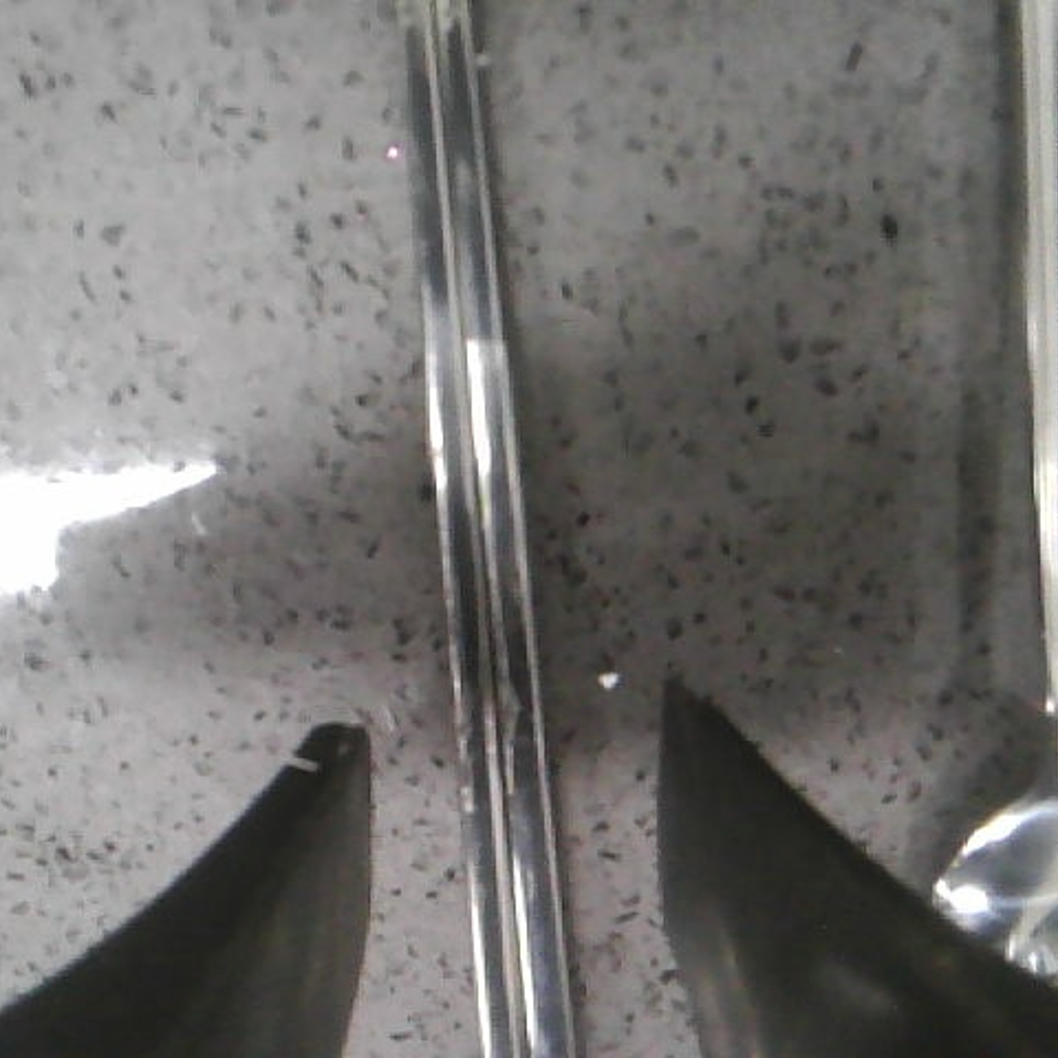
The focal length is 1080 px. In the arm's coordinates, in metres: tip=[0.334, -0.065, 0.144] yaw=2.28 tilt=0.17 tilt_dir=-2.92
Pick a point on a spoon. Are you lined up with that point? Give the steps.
Spoon: pixel (1054, 882)
Spot straight below the gripper: (508, 691)
Offset right in the image ~ 0.078 m
Offset up in the image ~ -0.032 m
Image right, in the arm's axes = (cos(yaw), sin(yaw)) = (cos(2.28), sin(2.28)) = (-0.651, 0.759)
Image up, in the arm's axes = (-sin(yaw), cos(yaw)) = (-0.759, -0.651)
Move = offset right * image right + offset up * image up = 0.078 * (-0.651, 0.759) + (-0.032) * (-0.759, -0.651) = (-0.026, 0.080) m
New position = tip + move = (0.334, -0.065) + (-0.026, 0.080) = (0.308, 0.015) m
Length of the move = sqrt((-0.026)**2 + 0.080**2) = 0.084 m
Lined up (within 0.02 m)? 0.084 >= 0.02, so no
